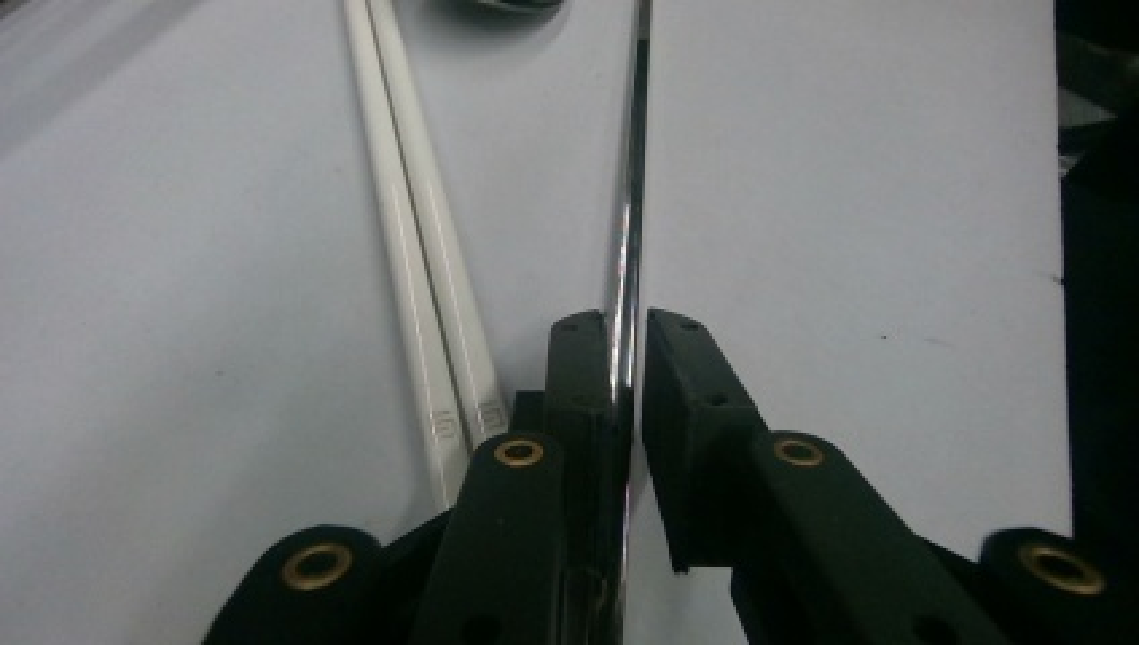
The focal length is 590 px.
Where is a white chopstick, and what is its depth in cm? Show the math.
Location: (452, 382)
Edge pixels: (390, 255), (456, 241)
Size in the image = √((456 - 390)² + (255 - 241)²) = 67 px
Real size ≈ 1.4 cm
Depth = focal length × real size / size in the image = 590 × 1.4 / 67 = 12.3 cm
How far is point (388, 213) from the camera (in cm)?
12.6
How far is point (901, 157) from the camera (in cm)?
15.9
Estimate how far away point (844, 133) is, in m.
0.161
